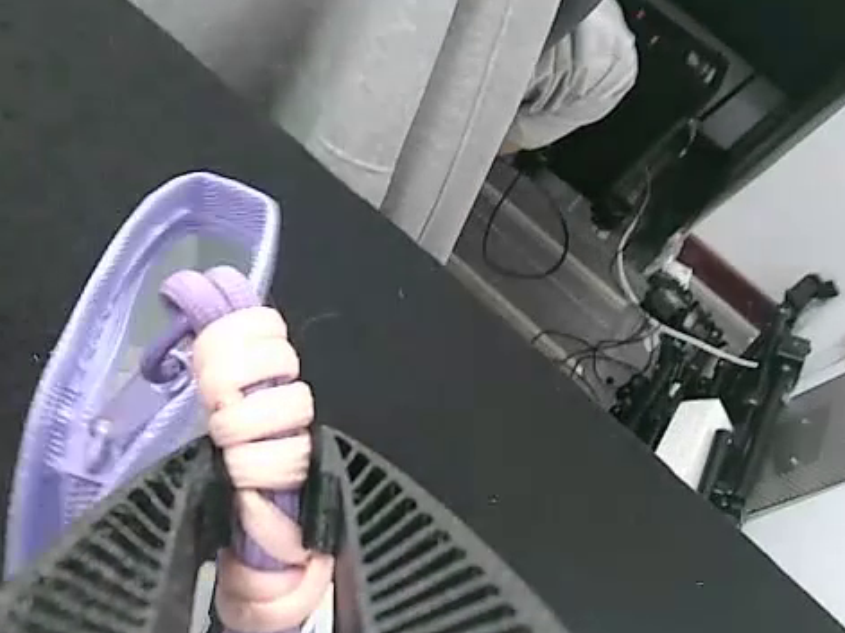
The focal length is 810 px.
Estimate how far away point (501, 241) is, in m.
1.48
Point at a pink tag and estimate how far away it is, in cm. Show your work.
Location: (261, 404)
Edge pixels: (246, 308), (279, 629)
Size in the image = √((279 - 246)² + (629 - 308)²) = 323 px
Physical size ≈ 5.3 cm
Depth = focal length · physical size / size in the image = 810 · 5.3 / 323 = 13.3 cm
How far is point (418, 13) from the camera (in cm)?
57.3
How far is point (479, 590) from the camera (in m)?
0.10
